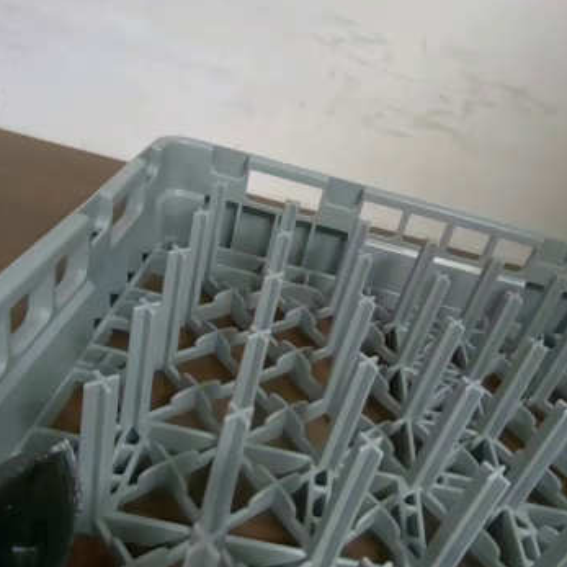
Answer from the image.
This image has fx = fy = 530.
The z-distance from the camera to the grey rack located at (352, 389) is two hundred fifty-eight millimetres.
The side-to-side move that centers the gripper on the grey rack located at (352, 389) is ten millimetres to the right.
